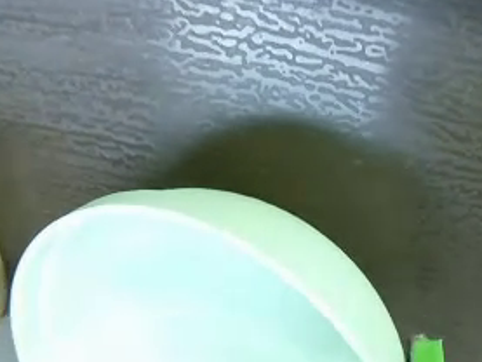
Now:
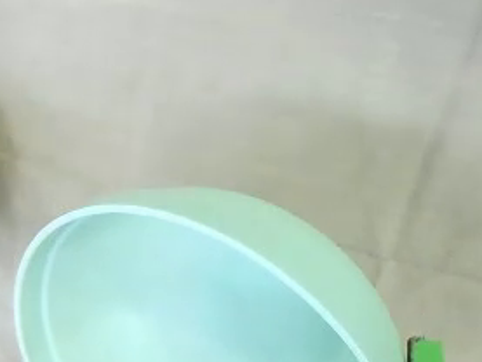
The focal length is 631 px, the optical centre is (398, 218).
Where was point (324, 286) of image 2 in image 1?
moved
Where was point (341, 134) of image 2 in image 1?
hidden
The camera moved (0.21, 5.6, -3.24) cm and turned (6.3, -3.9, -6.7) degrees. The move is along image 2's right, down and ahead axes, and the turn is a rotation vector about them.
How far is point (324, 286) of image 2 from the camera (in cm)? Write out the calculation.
Match in image 1: it moved, so can't triangulate
Depth by eye: about 11.7 cm
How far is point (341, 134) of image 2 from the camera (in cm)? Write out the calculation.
Match in image 1: hidden, so can't triangulate
Depth by eye: about 21.5 cm
